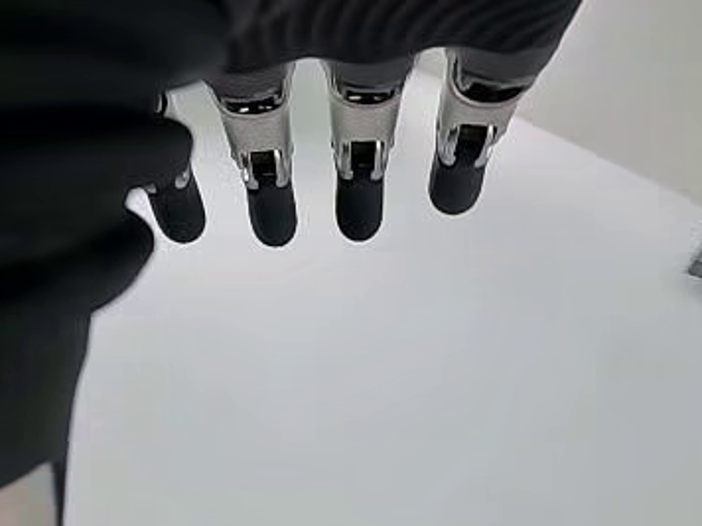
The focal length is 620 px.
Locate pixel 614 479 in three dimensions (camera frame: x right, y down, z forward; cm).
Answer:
(34.8, 28.9, 83.7)

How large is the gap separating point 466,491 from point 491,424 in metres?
0.119

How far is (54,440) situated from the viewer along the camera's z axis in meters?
0.059

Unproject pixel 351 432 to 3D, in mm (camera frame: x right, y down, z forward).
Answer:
(1, 224, 811)

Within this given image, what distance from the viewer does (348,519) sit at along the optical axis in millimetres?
718

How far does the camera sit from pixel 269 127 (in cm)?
16.2

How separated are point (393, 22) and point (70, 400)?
0.058m

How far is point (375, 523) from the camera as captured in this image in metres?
0.720

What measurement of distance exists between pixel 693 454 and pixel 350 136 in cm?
93.3

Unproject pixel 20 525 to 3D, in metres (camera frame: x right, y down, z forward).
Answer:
(-0.032, 0.025, 0.057)

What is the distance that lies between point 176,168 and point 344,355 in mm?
857

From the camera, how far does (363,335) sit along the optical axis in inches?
37.17

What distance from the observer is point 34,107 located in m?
0.048

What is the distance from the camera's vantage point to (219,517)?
0.686 meters

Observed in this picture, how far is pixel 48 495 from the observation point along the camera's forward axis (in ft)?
0.199

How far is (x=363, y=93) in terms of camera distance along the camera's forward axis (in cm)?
12.5

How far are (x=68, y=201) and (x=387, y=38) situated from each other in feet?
0.155

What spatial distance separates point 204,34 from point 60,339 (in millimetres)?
31
